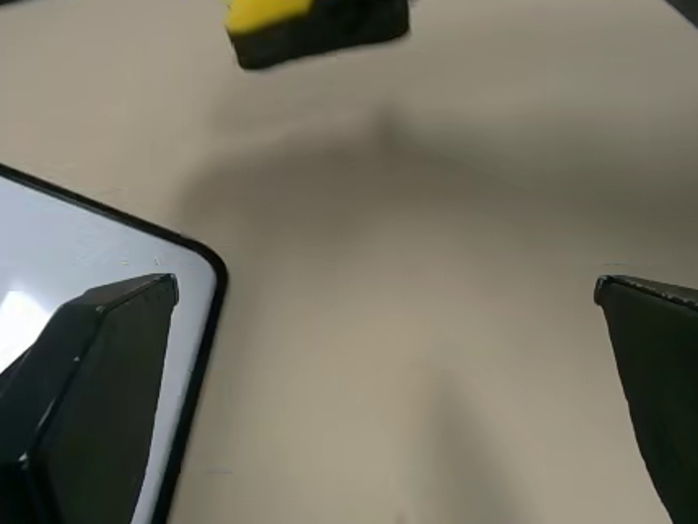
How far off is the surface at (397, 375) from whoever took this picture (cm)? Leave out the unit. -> 18.0
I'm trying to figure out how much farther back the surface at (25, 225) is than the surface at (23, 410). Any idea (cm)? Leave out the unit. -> 11.4
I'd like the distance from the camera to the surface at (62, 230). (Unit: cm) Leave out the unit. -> 18.0
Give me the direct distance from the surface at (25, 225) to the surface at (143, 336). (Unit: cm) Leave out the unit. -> 11.0
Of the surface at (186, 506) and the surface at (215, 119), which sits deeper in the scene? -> surface at (215, 119)
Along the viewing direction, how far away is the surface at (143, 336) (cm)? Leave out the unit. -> 8.8
